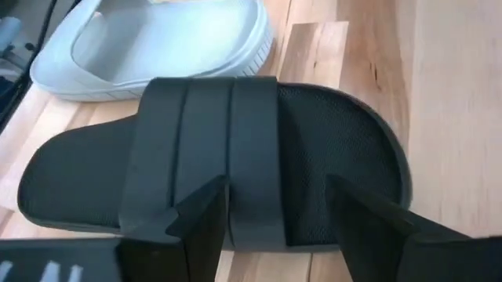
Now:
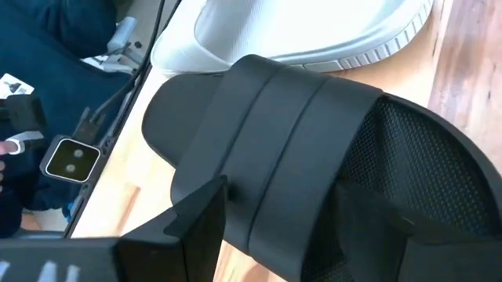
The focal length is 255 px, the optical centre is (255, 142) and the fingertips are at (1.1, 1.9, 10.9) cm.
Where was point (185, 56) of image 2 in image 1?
[67, 76]
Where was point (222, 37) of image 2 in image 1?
[106, 60]
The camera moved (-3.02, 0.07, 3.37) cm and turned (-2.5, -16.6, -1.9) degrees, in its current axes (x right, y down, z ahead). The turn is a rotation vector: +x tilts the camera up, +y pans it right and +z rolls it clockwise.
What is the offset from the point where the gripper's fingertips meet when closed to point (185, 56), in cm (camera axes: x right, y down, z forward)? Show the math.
Same point in image 1: (67, 76)
Lens distortion: small, but there's too little parallax to triangulate reliably
Depth by eye: about 20.1 cm
Right of the camera = (x - centre x) * depth / focal length = (185 - 255) * 20.1 / 255 = -5.5 cm
Down from the camera = (y - centre y) * depth / focal length = (56 - 142) * 20.1 / 255 = -6.8 cm
From the fingertips = (right, down, depth) - fingertips = (-5.5, -6.8, 20.1) - (1.1, 1.9, 10.9) = (-6.6, -8.7, 9.2) cm
Between the fingers? no
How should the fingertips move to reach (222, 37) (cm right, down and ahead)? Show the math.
Same point in image 1: (106, 60)
Lens distortion: small
Corrected for the turn = (106, 60) rotated by (2.5, 16.6, 1.9) degrees = (194, 54)
Parallax in x = 194 - 222 = -28 px
Pixels from centre = 194 - 255 = -61 px
Depth = (focal length * move right - pixels from centre * move ahead) / parallax = (255 * (-3.02) - (-61) * 3.37) / (-28) = (-770.1 - (-205.57)) / (-28) = -564.53 / (-28) = 20.2 cm
Right of the camera = (x - centre x) * depth / focal length = (222 - 255) * 20.2 / 255 = -2.6 cm
Down from the camera = (y - centre y) * depth / focal length = (37 - 142) * 20.2 / 255 = -8.3 cm
From the fingertips = (right, down, depth) - fingertips = (-2.6, -8.3, 20.2) - (1.1, 1.9, 10.9) = (-3.7, -10.2, 9.3) cm
Between the fingers? no
